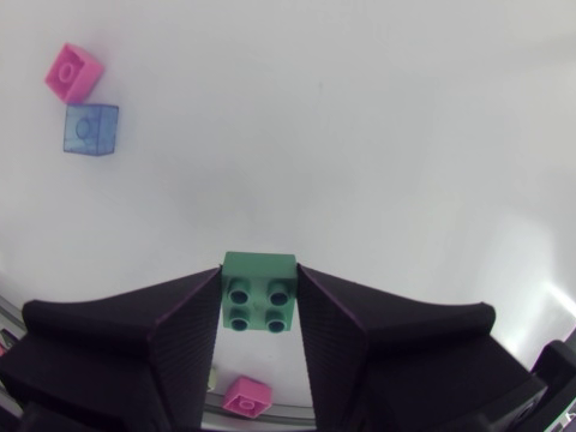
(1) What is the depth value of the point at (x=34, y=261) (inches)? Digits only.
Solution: 6.8
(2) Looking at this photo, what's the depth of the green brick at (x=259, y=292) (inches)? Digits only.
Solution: 4.0
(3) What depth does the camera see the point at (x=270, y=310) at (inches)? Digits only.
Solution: 4.1
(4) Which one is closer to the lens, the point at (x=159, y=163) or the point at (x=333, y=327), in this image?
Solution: point at (x=333, y=327)
